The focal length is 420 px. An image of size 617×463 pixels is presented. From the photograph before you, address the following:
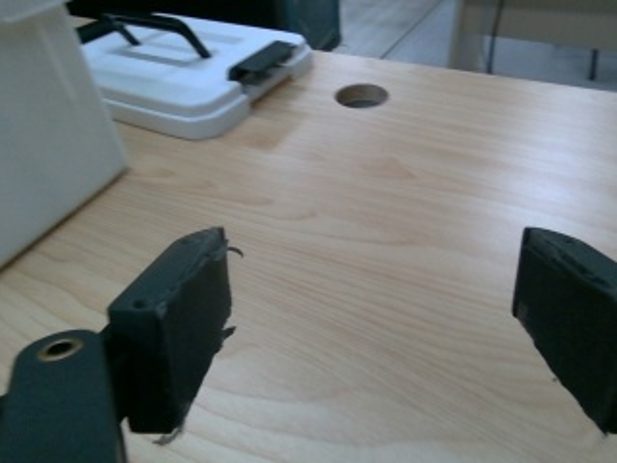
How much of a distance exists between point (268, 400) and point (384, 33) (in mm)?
2226

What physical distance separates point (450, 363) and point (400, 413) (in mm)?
33

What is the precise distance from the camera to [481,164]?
29.0 cm

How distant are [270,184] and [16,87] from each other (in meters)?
0.149

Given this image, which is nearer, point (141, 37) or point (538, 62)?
point (141, 37)

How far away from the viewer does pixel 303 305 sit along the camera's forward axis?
0.218m

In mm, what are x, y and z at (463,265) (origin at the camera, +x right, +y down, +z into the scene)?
(86, 19, 226)

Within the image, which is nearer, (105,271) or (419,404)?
(419,404)

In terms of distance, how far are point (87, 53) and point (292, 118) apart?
0.771 ft

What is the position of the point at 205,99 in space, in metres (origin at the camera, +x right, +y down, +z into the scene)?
(-0.081, -0.104, 0.336)

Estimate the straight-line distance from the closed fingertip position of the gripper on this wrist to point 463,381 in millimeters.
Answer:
104

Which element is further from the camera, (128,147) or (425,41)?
(425,41)

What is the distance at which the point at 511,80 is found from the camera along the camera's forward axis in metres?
0.379

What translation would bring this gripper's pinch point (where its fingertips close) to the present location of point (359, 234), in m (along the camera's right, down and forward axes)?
(0.014, -0.005, 0.139)

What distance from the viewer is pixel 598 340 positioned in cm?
6.8

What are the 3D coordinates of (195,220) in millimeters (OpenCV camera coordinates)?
(-71, -7, 274)

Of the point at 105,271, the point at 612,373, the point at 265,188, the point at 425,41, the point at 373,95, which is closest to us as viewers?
the point at 612,373

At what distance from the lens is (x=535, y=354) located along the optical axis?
0.184 m

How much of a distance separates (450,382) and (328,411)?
5.4cm

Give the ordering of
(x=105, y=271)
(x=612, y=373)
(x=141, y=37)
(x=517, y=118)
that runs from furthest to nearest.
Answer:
(x=141, y=37)
(x=517, y=118)
(x=105, y=271)
(x=612, y=373)

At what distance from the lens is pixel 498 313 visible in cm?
20.1

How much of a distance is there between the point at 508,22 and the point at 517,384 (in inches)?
53.23

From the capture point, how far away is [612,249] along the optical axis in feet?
0.732

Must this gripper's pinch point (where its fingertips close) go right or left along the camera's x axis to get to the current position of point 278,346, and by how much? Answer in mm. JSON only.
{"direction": "left", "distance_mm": 31}

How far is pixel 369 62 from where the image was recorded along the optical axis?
0.430 m

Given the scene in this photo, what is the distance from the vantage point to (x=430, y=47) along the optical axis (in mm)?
1935

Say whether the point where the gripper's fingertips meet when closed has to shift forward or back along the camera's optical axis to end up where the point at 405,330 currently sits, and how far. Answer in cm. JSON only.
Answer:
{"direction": "forward", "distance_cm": 8.9}
